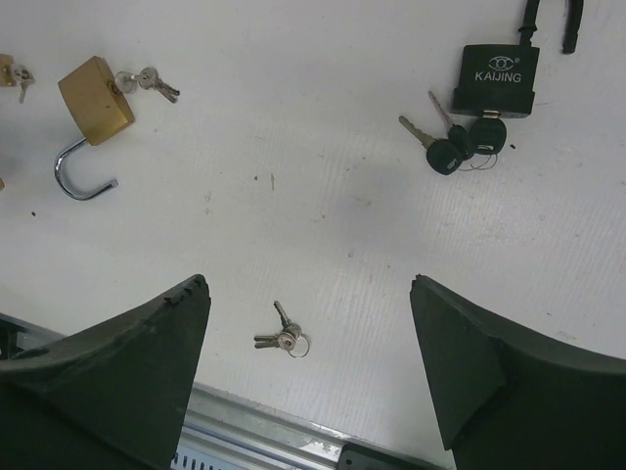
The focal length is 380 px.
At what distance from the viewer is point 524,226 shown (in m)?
0.319

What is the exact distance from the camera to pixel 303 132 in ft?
1.113

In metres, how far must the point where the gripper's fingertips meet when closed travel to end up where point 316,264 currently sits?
0.212

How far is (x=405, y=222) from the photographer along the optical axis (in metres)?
0.337

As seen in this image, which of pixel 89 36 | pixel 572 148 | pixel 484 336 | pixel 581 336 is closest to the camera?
pixel 484 336

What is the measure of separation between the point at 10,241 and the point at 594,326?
23.60 inches

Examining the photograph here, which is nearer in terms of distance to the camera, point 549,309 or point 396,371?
point 549,309

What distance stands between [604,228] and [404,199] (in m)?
0.162

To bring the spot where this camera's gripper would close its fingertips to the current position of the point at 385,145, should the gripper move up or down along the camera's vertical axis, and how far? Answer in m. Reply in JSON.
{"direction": "up", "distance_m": 0.097}

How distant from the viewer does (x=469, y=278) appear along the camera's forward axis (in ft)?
1.102

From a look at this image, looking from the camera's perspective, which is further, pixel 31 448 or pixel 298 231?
pixel 298 231

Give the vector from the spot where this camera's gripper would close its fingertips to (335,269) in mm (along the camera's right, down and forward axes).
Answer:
(21, 12, 209)

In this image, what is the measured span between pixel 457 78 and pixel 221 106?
0.206 meters

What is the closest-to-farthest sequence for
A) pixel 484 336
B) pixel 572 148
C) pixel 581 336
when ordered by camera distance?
pixel 484 336, pixel 572 148, pixel 581 336

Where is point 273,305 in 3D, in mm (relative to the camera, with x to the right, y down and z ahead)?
(-41, 68, 379)

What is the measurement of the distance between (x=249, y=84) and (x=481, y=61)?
0.192m

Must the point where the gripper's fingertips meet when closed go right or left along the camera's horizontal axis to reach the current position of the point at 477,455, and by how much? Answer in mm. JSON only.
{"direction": "right", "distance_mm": 41}

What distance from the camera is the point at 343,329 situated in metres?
0.369

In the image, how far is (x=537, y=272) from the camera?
0.324 meters

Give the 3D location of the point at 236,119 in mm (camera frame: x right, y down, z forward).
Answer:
(-72, -108, 349)

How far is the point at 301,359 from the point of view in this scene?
15.12 inches

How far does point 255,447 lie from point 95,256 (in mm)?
275

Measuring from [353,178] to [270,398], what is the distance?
243 millimetres

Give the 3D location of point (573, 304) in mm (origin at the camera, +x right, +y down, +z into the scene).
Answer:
(222, 57, 323)

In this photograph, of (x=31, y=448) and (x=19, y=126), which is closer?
(x=31, y=448)

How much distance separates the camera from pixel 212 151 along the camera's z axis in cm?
35.9

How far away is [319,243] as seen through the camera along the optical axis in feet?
1.170
